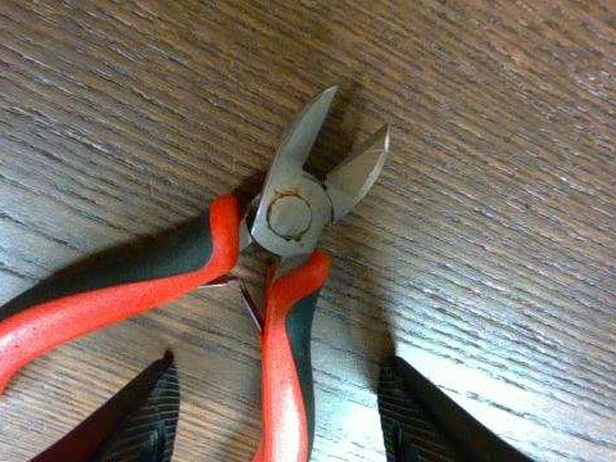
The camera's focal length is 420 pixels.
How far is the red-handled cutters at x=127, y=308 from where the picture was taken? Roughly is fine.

8 cm.

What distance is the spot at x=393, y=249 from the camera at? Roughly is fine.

8 cm.

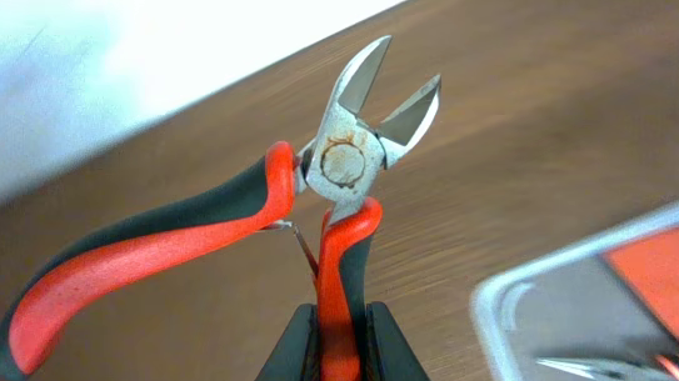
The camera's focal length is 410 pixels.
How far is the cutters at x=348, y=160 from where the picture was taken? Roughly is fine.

8 cm.

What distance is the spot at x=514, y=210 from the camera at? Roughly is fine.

32 cm.

